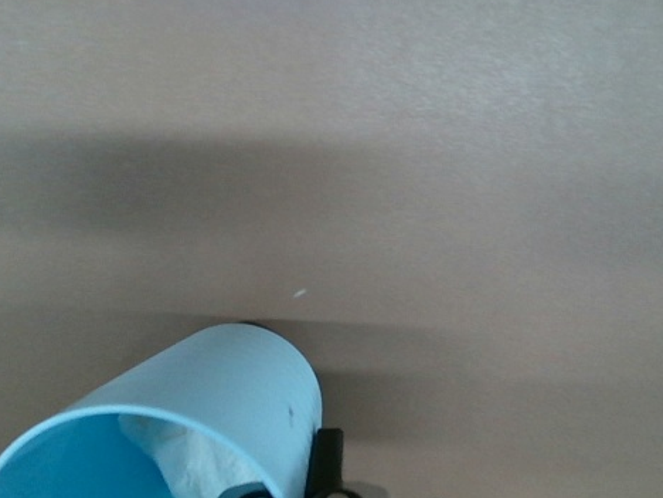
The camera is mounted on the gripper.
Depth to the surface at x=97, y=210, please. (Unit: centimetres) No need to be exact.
18
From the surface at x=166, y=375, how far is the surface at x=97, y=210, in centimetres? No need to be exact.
8
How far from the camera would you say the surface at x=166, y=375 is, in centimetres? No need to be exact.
13
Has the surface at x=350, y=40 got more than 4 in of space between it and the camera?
yes
